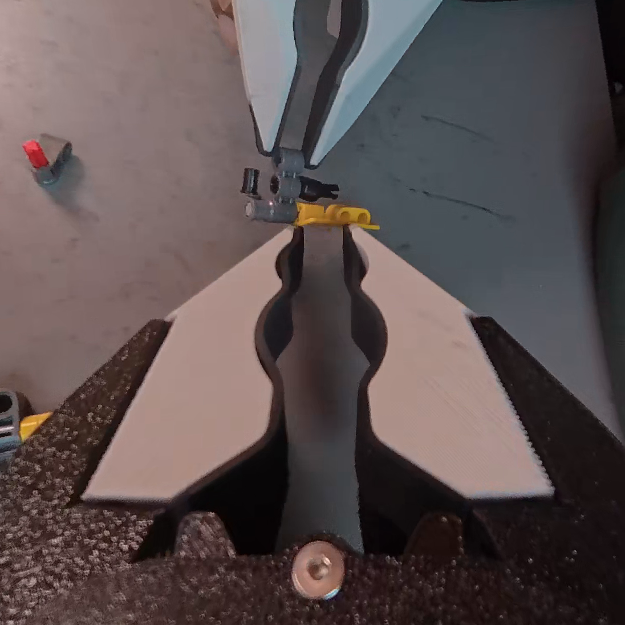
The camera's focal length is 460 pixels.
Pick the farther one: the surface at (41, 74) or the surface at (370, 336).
surface at (41, 74)
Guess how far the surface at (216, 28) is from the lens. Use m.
0.176
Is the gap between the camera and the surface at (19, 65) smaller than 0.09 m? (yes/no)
No.
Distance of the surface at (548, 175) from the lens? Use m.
0.202
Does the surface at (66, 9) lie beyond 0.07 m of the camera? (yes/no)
Yes.
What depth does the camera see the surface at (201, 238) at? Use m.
0.157
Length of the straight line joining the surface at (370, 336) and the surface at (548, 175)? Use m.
0.152
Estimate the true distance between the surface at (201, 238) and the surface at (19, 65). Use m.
0.085
